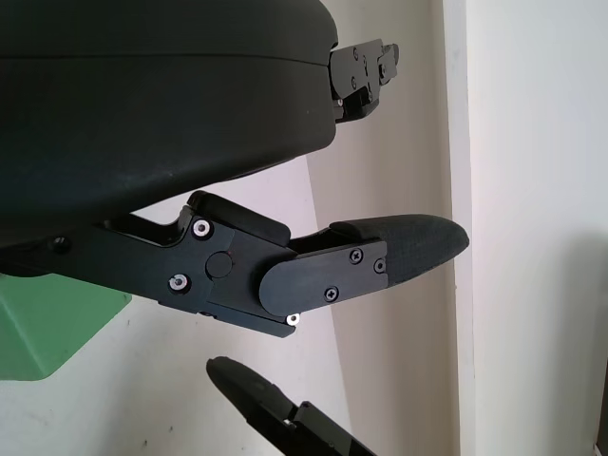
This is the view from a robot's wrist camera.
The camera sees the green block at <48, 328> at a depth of 8.7 cm.
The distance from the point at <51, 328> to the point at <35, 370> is 1.0 cm.
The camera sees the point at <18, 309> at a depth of 8.1 cm.
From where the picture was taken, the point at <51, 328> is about 8.8 cm away.
